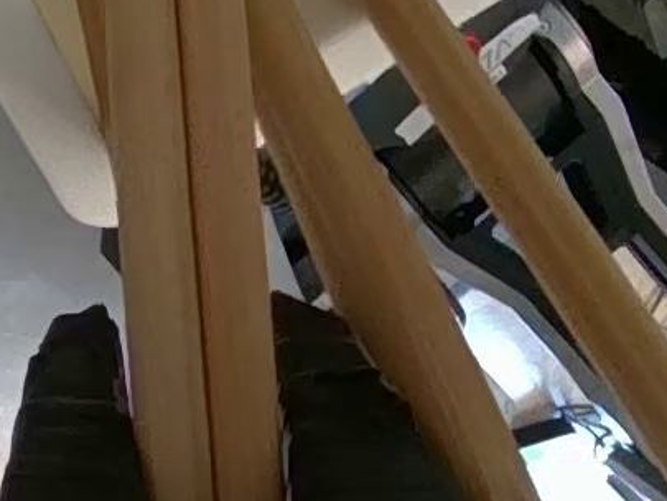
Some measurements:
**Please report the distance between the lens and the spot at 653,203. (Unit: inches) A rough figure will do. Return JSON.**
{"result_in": 33}

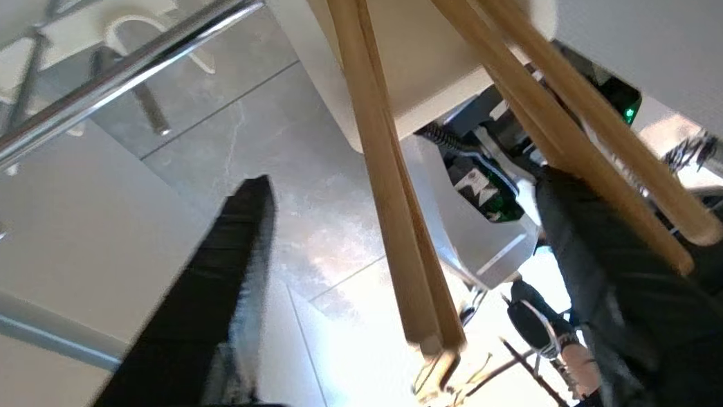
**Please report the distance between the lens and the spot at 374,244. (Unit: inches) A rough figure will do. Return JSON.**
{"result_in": 47}

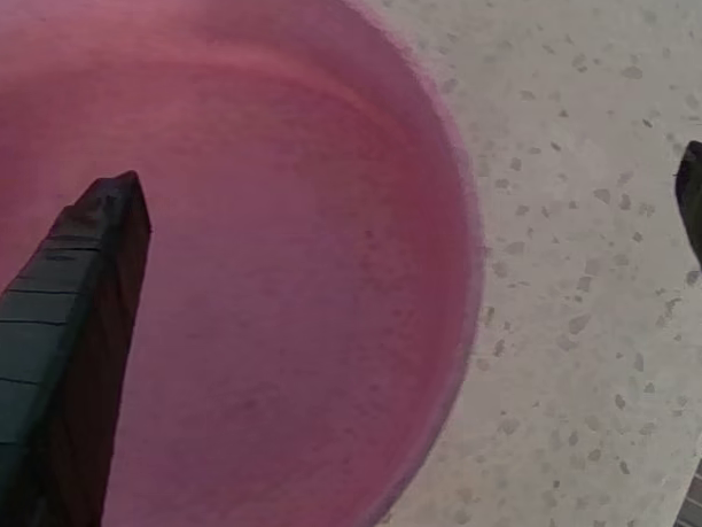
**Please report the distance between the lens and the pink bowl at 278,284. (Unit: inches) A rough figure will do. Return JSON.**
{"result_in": 7}

